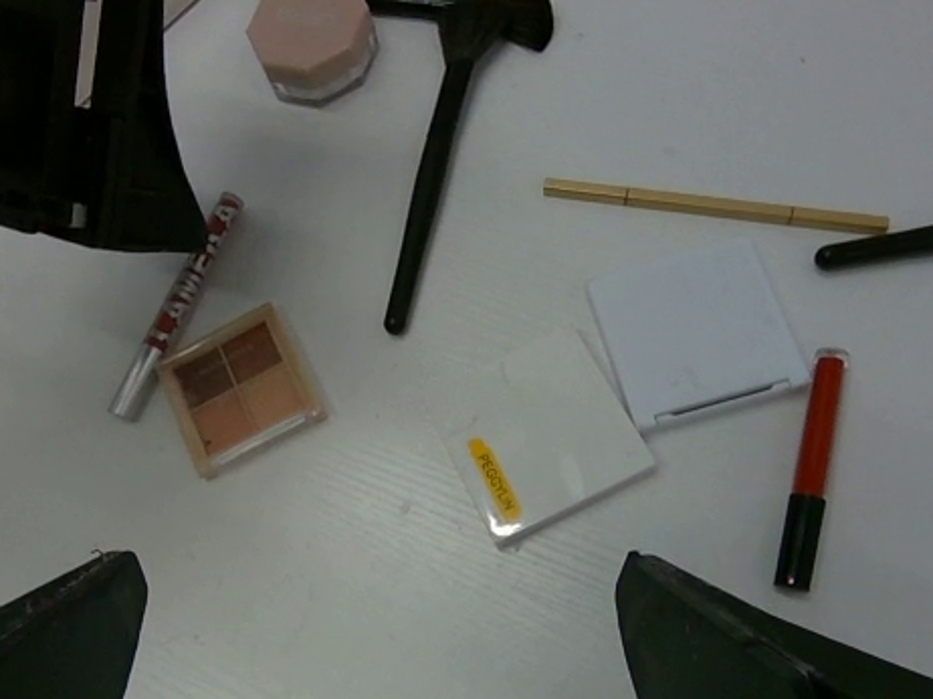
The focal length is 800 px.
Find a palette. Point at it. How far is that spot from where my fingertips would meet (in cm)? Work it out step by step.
Where the fingertips would meet: pixel (375, 569), depth ~ 14.9 cm
Palette: pixel (241, 388), depth ~ 39.1 cm
Ahead = object depth - fingertip depth = 39.1 - 14.9 = 24.2 cm
Right of the fingertips ~ -6.5 cm
Down from the fingertips ~ -5.4 cm
Total distance = sqrt(ahead**2 + right**2 + down**2) = sqrt(24.2**2 + (-6.5)**2 + (-5.4)**2) = 25.6 cm
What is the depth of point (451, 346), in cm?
37.8
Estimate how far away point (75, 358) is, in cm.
42.3
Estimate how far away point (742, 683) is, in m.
0.097
